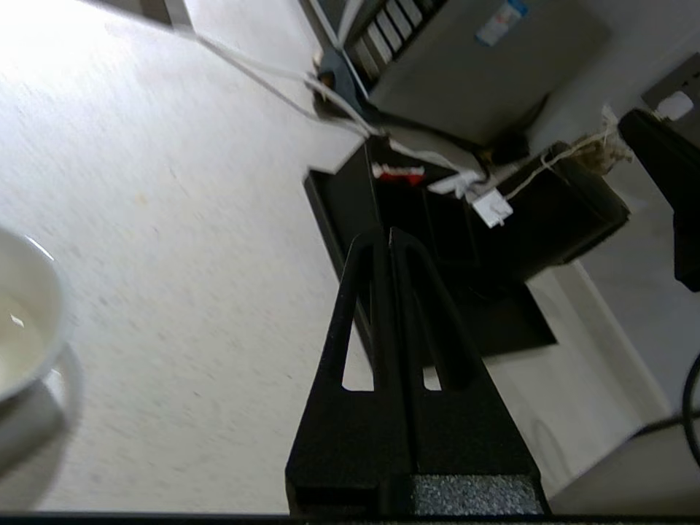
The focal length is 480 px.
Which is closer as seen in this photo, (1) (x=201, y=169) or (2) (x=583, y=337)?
(1) (x=201, y=169)

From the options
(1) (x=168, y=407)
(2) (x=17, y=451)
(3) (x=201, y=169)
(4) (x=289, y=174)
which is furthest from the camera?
(4) (x=289, y=174)

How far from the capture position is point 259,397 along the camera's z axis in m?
0.35

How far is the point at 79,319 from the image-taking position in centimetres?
29.9

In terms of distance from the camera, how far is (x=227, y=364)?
0.35 metres

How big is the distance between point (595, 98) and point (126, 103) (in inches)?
28.76

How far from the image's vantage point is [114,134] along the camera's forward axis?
1.309 feet

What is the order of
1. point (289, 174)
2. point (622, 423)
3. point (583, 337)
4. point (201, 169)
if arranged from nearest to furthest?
point (201, 169), point (289, 174), point (622, 423), point (583, 337)

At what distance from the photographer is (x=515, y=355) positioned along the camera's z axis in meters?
0.59

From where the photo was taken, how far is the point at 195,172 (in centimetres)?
43.5

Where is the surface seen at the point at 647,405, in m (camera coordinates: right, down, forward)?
(0.456, 0.219, 0.716)

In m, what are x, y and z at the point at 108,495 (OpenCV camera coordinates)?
(-0.135, 0.130, 0.258)

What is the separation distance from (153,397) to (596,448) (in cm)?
55.2

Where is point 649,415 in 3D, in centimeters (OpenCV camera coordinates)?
(45.5, 23.3, 71.1)

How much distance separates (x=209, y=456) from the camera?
30.5 cm

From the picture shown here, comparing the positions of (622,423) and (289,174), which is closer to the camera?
(289,174)

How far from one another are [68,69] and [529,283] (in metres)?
0.64

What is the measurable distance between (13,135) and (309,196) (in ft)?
0.89

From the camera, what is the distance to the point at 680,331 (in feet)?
2.34

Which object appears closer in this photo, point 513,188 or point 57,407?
point 57,407

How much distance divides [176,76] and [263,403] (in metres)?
0.35

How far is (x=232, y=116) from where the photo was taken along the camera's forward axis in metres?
0.52

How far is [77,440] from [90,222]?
0.15 metres
